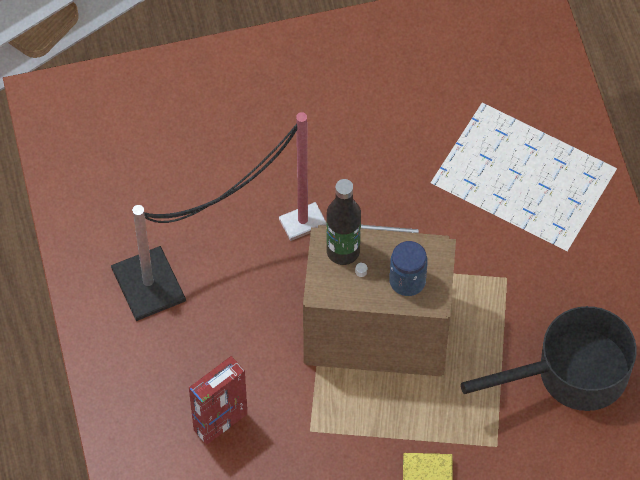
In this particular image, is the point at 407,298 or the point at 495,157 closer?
the point at 407,298

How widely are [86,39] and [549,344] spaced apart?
160.2cm

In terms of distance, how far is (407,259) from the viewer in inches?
163.34

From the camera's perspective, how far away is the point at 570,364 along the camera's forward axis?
4425mm

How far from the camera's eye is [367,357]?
437.5cm

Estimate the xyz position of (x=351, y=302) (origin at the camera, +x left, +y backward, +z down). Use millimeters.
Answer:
(-56, -4219, 110)

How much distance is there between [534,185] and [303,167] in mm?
509

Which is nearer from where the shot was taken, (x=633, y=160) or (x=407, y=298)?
(x=407, y=298)

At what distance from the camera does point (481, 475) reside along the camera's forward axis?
4.325m

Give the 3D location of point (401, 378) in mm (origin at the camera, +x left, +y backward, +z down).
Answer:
(-151, -4416, 256)

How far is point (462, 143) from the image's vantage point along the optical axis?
15.265 feet

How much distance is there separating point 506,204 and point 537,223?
0.071 m

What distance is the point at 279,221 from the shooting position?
14.999 feet

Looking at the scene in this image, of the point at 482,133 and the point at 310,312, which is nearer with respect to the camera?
the point at 310,312

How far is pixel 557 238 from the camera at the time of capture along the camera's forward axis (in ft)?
14.941

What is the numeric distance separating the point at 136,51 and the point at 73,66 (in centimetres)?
12.9

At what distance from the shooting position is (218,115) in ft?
15.364
